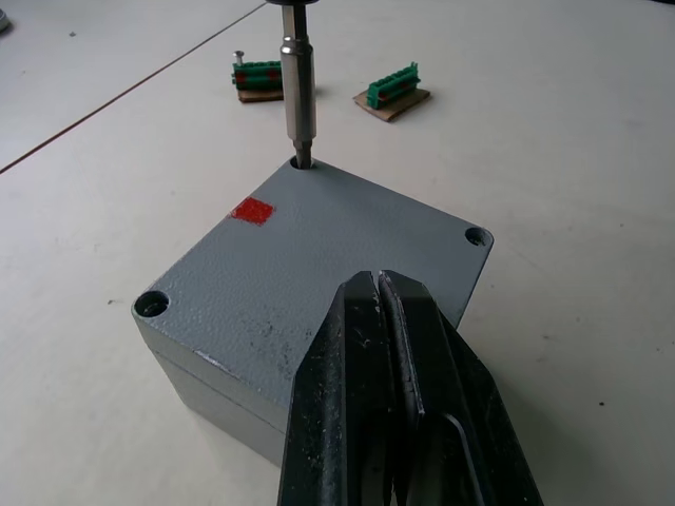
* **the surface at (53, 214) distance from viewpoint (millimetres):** 192
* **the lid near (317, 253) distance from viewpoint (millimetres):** 118
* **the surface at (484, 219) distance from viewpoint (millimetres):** 212
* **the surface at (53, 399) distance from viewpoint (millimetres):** 139
